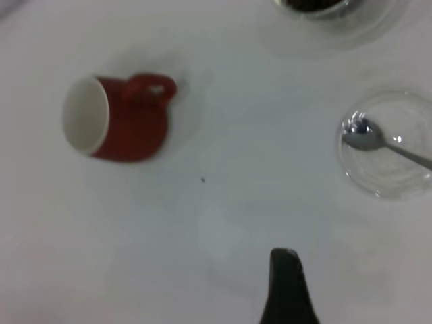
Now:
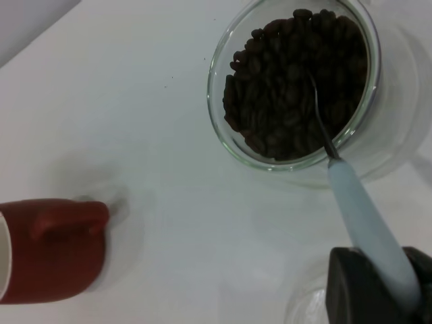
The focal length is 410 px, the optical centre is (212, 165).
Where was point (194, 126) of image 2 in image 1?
[249, 12]
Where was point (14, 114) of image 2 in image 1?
[66, 26]
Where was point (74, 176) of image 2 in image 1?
[134, 70]
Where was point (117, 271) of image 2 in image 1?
[179, 139]
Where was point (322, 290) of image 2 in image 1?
[357, 115]
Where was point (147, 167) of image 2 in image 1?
[206, 51]
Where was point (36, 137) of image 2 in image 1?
[92, 42]
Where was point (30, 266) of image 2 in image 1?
[121, 121]
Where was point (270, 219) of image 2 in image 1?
[316, 73]
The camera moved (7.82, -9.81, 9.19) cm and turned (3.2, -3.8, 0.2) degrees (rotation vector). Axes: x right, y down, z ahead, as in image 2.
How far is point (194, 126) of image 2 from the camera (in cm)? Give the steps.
Match in image 1: (249, 12)
Lens distortion: small
With the camera's turn undone = (249, 12) rotated by (-3.2, 3.8, -0.2) degrees = (275, 36)
Parallax in y = 36 - 126 = -90 px
Pixels from centre = 36 - 165 = -129 px
Depth = (focal length · move down - pixels from centre · move ahead) / parallax = (410 · (-9.81) - (-129) · 9.19) / (-90) = (-4022.1 - (-1185.51)) / (-90) = -2836.59 / (-90) = 31.5 cm
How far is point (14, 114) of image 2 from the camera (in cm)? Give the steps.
Match in image 1: (66, 26)
Lens distortion: small
With the camera's turn undone = (66, 26) rotated by (-3.2, 3.8, -0.2) degrees = (98, 54)
Parallax in x = 98 - 14 = 84 px
Pixels from centre = 98 - 212 = -114 px
Depth = (focal length · move right - pixels from centre · move ahead) / parallax = (410 · 7.82 - (-114) · 9.19) / 84 = (3206.2 - (-1047.66)) / 84 = 4253.86 / 84 = 50.6 cm
